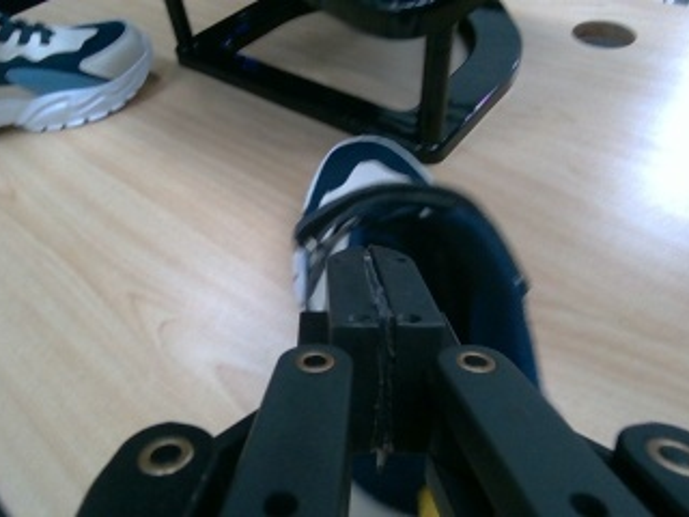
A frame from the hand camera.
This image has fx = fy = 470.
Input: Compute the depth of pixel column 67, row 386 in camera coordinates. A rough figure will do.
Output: About 23 centimetres.
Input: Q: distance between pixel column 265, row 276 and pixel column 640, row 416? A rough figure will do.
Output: About 19 centimetres.
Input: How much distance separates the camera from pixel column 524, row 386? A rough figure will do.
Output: About 7 centimetres.
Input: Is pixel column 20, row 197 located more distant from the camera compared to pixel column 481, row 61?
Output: No.
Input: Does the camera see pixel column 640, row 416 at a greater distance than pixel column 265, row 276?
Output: No.
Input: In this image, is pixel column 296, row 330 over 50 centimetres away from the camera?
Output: No.
